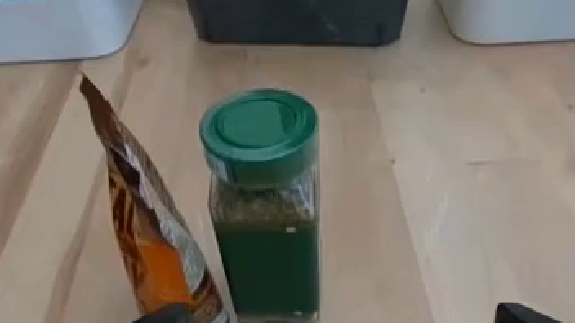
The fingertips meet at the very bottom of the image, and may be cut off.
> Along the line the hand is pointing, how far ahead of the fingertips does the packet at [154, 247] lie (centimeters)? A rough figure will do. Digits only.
8
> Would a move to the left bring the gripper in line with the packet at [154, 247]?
Yes
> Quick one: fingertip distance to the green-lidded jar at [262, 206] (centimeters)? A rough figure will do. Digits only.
10
